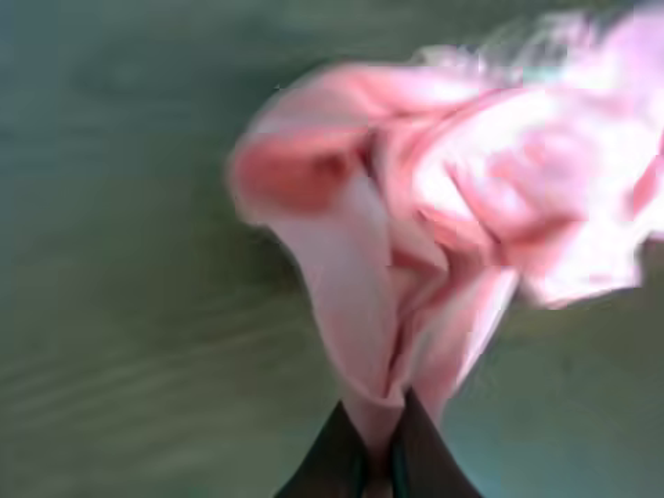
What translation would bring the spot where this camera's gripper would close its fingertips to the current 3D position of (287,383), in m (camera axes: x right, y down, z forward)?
(-0.031, 0.037, 0.145)

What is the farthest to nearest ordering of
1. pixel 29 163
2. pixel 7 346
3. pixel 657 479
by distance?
1. pixel 29 163
2. pixel 7 346
3. pixel 657 479

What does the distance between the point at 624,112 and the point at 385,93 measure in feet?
0.477

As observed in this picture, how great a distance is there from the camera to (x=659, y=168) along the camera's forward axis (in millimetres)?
245

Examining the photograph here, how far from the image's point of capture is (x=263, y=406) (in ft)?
0.780

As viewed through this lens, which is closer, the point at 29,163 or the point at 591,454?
the point at 591,454

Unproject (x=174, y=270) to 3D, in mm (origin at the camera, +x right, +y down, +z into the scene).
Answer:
(-88, 12, 262)

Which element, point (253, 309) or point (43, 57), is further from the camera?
point (43, 57)

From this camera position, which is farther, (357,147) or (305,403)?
(357,147)

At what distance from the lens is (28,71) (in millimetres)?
307

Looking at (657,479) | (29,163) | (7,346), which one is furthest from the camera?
(29,163)

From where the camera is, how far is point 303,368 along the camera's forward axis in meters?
0.241

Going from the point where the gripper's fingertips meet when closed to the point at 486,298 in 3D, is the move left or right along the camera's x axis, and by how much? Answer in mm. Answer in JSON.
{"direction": "right", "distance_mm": 80}

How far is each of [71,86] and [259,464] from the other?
0.852 feet

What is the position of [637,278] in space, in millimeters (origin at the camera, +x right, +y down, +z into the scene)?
(175, 17, 241)

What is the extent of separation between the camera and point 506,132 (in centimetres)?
26.0

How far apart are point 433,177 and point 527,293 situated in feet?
0.282

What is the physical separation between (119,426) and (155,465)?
28mm

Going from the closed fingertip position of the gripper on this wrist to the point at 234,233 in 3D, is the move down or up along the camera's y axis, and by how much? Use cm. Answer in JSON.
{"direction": "up", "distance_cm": 4.3}

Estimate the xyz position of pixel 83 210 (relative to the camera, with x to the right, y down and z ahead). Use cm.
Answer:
(-14.5, -2.2, 27.6)

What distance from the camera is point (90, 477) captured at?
23.4cm

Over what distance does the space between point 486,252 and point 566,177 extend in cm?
6.4

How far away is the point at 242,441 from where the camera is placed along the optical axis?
0.233 meters

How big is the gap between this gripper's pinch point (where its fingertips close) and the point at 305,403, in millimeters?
151

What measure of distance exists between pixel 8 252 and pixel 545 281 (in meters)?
0.307

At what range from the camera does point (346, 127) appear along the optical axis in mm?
271

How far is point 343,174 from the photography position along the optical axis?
0.268 m
